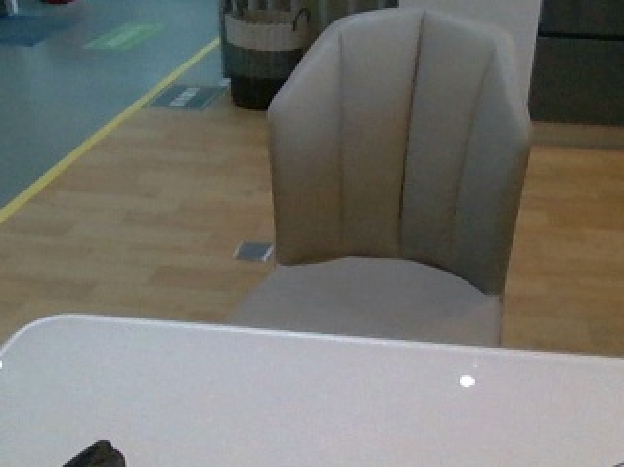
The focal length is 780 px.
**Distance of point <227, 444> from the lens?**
653 millimeters

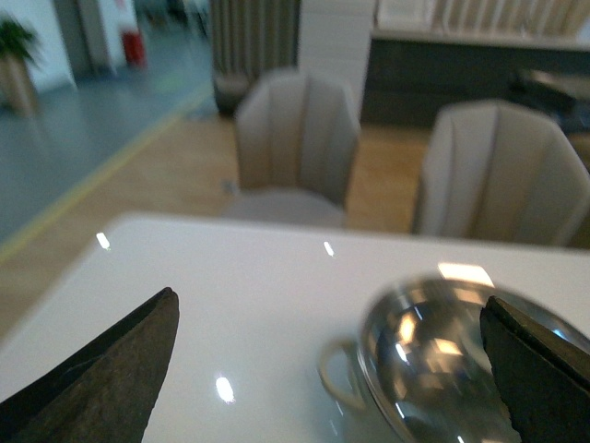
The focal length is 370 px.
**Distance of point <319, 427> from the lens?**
407 millimeters

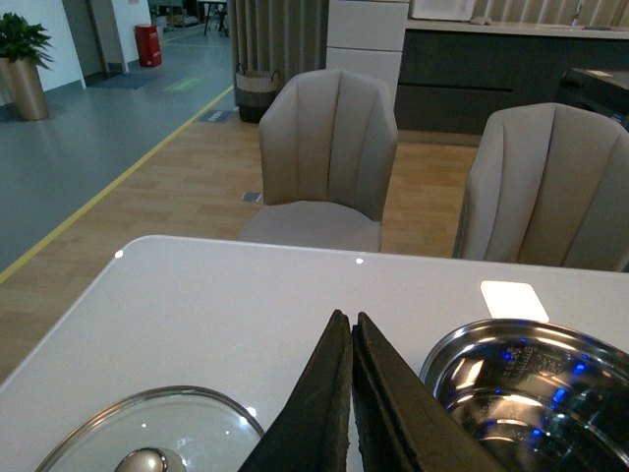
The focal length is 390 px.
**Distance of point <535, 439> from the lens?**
380 millimeters

